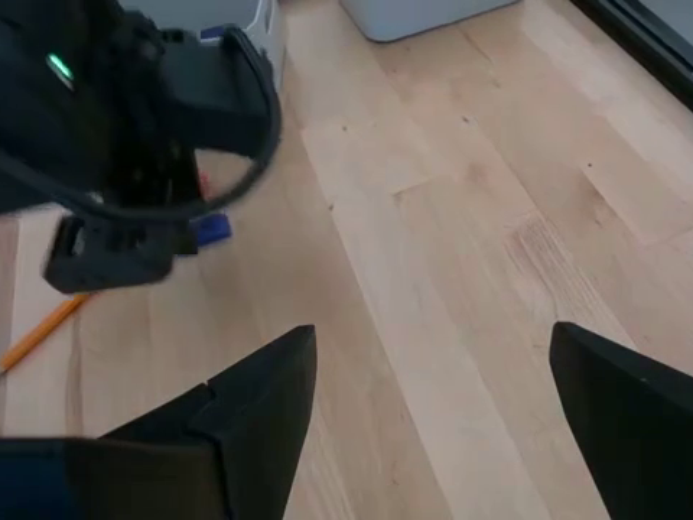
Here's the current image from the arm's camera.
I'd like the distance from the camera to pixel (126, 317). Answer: 33.0 cm
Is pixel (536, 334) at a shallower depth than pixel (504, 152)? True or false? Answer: true
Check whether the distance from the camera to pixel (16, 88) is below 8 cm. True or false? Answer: false
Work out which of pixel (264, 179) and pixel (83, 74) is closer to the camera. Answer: pixel (83, 74)
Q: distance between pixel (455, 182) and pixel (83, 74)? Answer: 24.5 cm
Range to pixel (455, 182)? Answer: 34.9 cm
